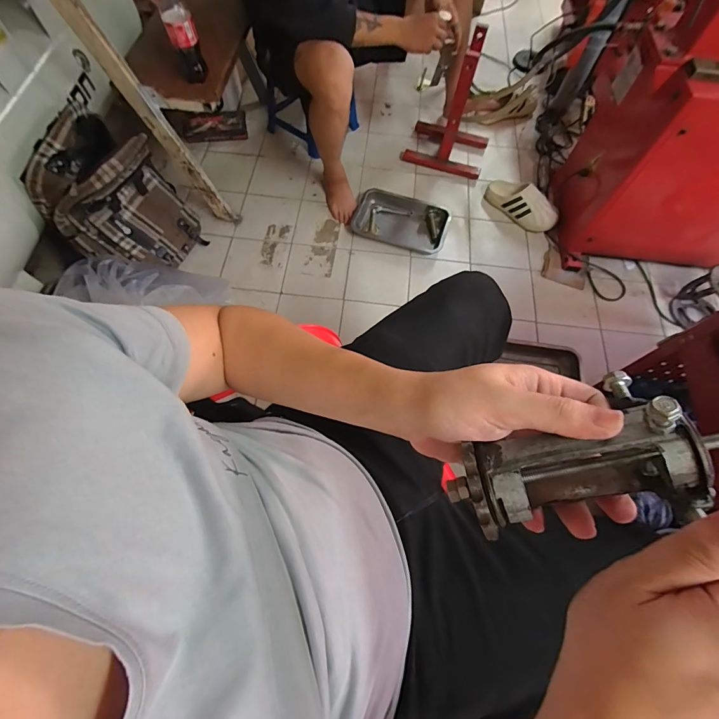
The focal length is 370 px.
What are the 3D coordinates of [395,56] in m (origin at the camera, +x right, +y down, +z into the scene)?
(0.110, -0.929, 1.138)

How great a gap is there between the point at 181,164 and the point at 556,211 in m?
1.131

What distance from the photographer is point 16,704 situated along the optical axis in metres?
0.128

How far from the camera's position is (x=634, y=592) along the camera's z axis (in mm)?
161

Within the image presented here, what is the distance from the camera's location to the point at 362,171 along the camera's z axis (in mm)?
1356

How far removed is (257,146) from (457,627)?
1.534m

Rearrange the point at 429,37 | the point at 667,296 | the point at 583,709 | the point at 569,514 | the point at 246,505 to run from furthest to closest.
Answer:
the point at 667,296 > the point at 429,37 > the point at 246,505 > the point at 569,514 > the point at 583,709

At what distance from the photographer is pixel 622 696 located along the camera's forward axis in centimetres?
15.8

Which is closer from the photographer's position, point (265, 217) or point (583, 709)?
point (583, 709)

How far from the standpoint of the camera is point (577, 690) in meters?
0.176

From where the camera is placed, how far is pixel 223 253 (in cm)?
115.3

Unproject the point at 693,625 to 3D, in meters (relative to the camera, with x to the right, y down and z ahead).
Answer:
(0.130, 0.104, 0.145)

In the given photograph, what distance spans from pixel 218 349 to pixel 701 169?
148.1cm

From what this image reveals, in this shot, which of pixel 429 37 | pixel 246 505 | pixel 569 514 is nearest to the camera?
pixel 569 514

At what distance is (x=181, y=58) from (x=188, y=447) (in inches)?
39.00

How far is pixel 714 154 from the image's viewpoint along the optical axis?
41.90 inches

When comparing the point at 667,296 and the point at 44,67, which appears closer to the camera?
the point at 44,67

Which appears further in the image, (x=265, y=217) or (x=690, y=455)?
(x=265, y=217)

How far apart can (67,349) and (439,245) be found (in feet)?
3.720

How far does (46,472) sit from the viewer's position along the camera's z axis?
0.547ft

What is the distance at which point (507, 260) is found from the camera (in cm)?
120.1

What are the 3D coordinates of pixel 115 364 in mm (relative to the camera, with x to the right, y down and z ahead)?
(-142, 3, 215)

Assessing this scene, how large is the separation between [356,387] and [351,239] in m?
1.038
